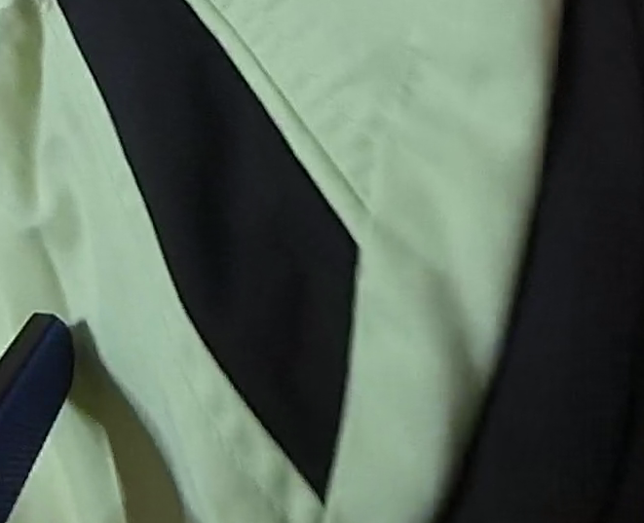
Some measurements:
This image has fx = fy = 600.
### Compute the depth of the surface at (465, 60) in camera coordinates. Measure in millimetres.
92 millimetres

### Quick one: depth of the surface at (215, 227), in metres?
0.109 metres

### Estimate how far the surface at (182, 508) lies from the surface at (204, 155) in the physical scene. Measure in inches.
2.8 inches

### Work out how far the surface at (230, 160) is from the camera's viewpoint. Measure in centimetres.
11.0 centimetres

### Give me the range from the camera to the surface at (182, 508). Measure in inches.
4.4 inches

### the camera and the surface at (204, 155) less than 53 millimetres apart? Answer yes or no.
No

